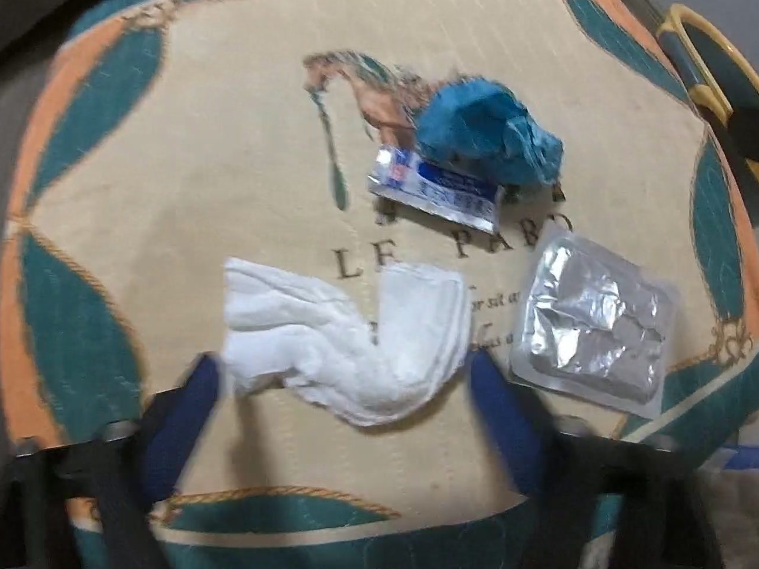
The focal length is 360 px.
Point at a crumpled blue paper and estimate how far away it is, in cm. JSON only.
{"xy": [487, 136], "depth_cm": 11.4}
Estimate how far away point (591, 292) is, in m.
0.126
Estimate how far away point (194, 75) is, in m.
0.174
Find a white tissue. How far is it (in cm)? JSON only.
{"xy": [345, 342], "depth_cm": 12.1}
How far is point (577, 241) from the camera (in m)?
0.137
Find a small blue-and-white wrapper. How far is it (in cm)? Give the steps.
Location: (434, 189)
Opposite edges: (374, 165), (497, 210)
Span in pixels = sqrt((497 - 374)**2 + (210 - 165)**2) = 131 px
Actual span ~ 5.4 cm
Depth = focal length * actual span / span in pixels = 360 * 5.4 / 131 = 14.8 cm
